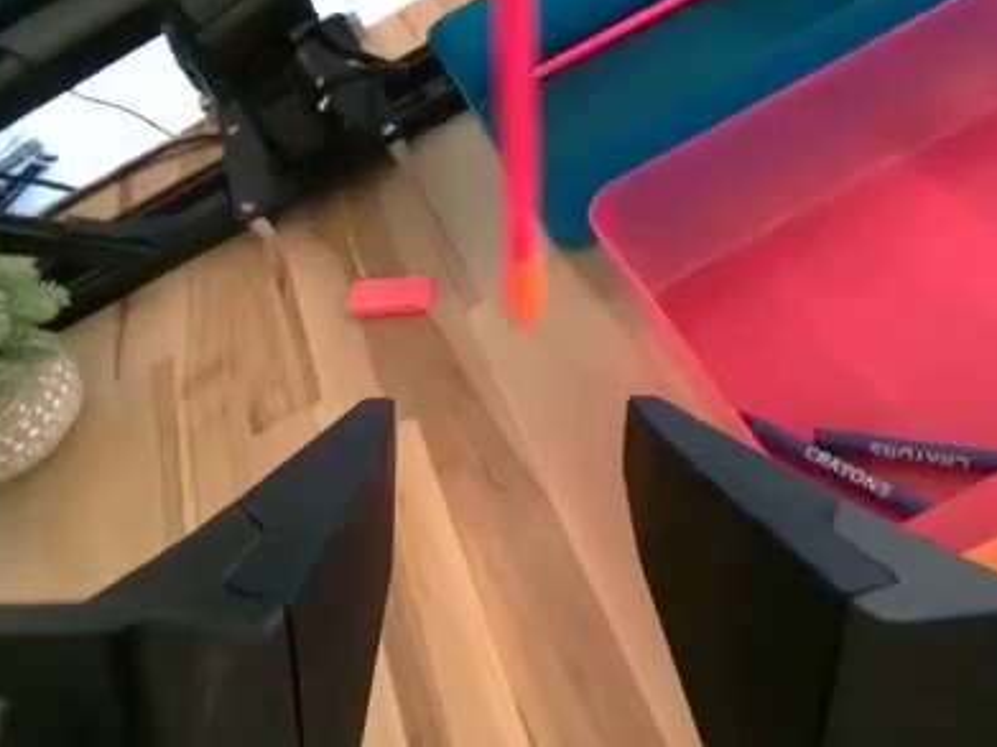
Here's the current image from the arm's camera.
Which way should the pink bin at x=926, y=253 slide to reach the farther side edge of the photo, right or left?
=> Left.
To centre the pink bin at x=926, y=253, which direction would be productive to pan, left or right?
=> Right.
